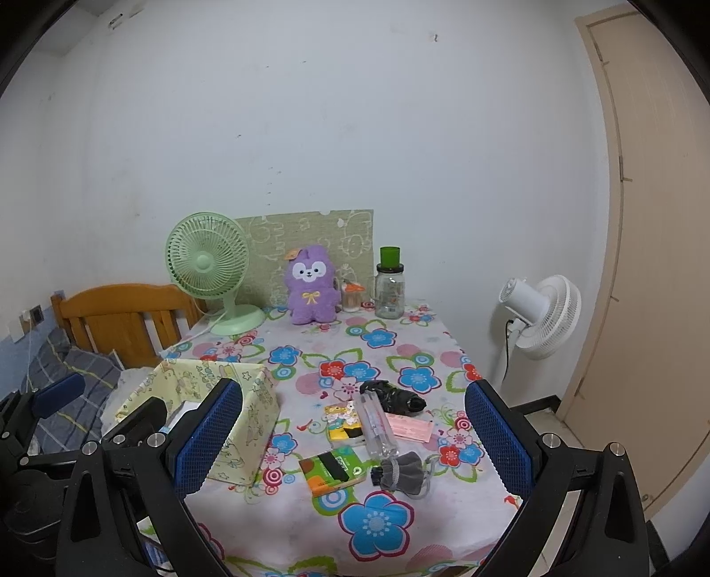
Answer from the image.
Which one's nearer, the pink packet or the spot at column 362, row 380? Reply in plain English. The pink packet, it seems.
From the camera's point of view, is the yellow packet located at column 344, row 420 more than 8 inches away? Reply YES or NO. YES.
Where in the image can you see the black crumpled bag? column 393, row 395
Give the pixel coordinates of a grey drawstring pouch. column 402, row 473
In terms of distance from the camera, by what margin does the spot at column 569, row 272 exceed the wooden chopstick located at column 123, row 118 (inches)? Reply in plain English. No wooden chopstick in view, so I can't say.
